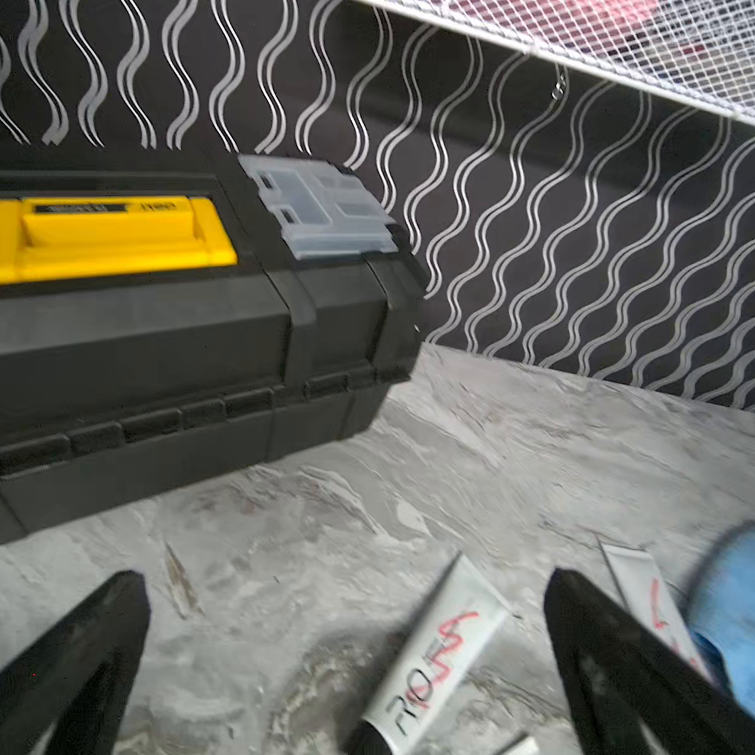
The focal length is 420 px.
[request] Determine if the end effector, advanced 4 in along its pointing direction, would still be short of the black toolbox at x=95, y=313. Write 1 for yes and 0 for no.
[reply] 1
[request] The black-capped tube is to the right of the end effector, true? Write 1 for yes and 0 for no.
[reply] 1
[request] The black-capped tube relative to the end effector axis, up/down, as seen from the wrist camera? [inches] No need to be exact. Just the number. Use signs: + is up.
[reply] -8
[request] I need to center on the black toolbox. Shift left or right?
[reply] left
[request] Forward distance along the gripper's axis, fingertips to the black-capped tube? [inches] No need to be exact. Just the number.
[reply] 4
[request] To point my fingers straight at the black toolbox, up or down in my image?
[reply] up
